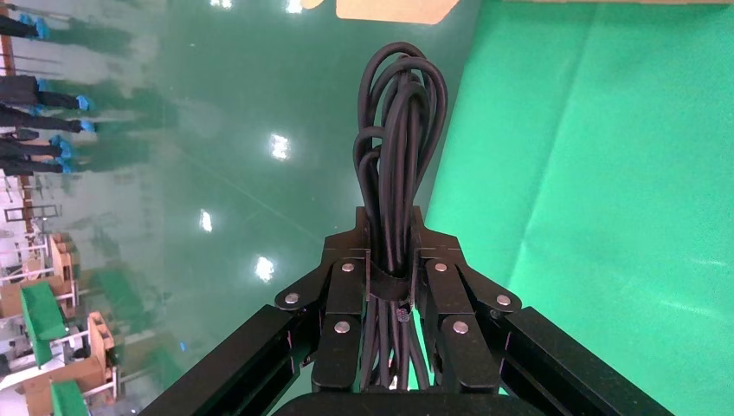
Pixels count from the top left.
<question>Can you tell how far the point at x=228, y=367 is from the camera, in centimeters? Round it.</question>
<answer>8 centimeters</answer>
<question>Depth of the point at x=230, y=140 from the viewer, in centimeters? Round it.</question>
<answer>72 centimeters</answer>
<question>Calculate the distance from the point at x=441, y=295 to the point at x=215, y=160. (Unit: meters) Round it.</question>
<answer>0.75 meters</answer>
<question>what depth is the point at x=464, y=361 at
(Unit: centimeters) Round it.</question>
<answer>8 centimeters</answer>
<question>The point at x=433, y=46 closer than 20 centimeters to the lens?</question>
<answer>nope</answer>
